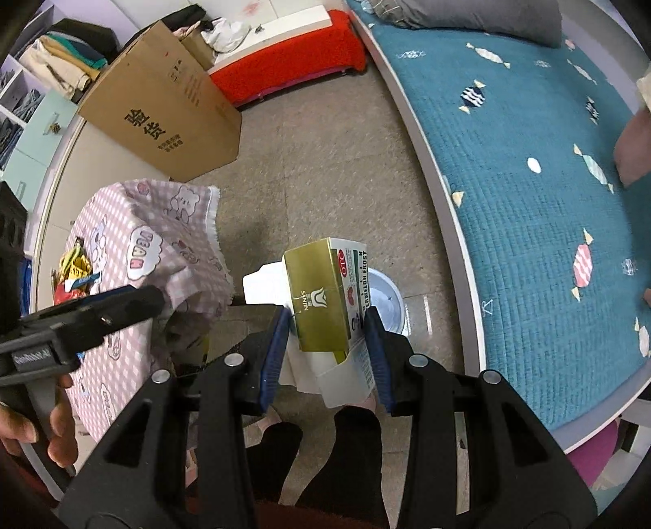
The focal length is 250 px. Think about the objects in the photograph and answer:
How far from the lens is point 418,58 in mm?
566

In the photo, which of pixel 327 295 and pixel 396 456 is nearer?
pixel 327 295

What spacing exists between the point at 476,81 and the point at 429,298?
2.353 feet

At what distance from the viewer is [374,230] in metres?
0.91

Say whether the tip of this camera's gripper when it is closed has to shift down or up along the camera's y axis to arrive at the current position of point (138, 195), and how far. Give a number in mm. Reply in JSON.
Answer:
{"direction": "up", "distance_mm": 141}

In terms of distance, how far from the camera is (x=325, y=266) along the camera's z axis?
104 millimetres

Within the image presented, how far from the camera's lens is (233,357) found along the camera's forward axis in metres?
0.08

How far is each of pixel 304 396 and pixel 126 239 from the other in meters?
0.81

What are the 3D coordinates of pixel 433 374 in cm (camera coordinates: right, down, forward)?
(3.4, 4.0, 6.9)

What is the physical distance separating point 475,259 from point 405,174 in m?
0.61

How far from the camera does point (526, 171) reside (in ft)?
1.35

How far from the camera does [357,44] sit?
923 mm

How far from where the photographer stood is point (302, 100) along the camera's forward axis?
118.7 cm

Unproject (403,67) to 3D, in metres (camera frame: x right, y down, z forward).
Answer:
(0.224, -0.540, 0.573)

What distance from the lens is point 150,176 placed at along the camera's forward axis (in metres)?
1.07

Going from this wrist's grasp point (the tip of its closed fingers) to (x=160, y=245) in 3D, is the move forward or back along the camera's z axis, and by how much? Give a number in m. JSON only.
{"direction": "forward", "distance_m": 0.174}

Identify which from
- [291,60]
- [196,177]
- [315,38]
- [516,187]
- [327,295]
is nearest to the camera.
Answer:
[327,295]

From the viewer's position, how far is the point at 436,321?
2.538 ft

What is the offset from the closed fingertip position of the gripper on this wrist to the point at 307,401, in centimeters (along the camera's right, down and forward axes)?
(-7.7, 52.5, 68.9)

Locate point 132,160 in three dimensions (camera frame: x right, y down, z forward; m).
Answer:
(-1.000, -0.463, 0.933)

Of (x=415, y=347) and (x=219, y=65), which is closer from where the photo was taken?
(x=415, y=347)

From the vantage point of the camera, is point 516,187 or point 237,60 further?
point 237,60

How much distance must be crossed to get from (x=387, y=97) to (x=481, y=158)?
2.702ft

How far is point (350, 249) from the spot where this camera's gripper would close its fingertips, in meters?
0.04

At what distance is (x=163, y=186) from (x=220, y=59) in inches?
38.81

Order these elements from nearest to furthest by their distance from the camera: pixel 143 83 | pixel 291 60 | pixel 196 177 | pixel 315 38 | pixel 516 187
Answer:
pixel 516 187, pixel 143 83, pixel 315 38, pixel 291 60, pixel 196 177

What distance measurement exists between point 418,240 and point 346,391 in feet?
2.69
